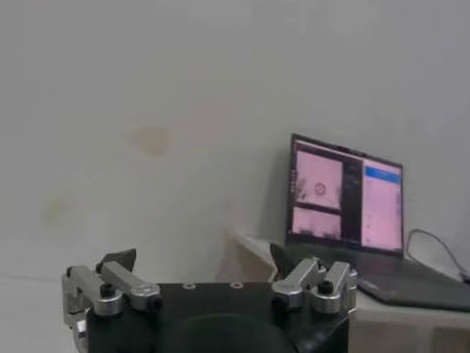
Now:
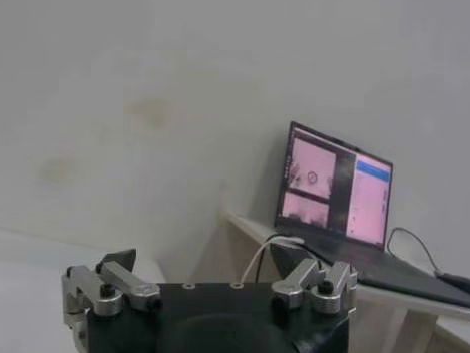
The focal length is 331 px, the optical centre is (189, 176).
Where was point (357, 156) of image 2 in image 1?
[364, 162]
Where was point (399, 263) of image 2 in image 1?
[420, 269]
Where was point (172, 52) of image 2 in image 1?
[163, 78]
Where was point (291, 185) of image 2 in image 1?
[299, 199]
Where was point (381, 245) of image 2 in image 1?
[400, 251]
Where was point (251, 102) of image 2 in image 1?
[248, 119]
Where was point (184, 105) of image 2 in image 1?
[181, 130]
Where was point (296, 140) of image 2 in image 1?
[299, 153]
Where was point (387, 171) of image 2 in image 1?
[397, 174]
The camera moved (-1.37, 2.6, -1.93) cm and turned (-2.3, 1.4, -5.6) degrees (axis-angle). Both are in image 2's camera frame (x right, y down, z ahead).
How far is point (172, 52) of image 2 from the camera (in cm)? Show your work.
Match in image 1: (163, 78)
Lens distortion: small
With the camera's turn undone = (163, 78) rotated by (2.3, -1.4, 5.6) degrees = (165, 61)
Parallax in y = 61 - 52 = 9 px, too small to triangulate
Depth: about 71.9 cm
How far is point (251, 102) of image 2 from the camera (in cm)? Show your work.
Match in image 1: (248, 119)
Lens distortion: small
With the camera's turn undone = (248, 119) rotated by (2.3, -1.4, 5.6) degrees = (246, 111)
Parallax in y = 111 - 102 = 9 px, too small to triangulate
Depth: about 79.4 cm
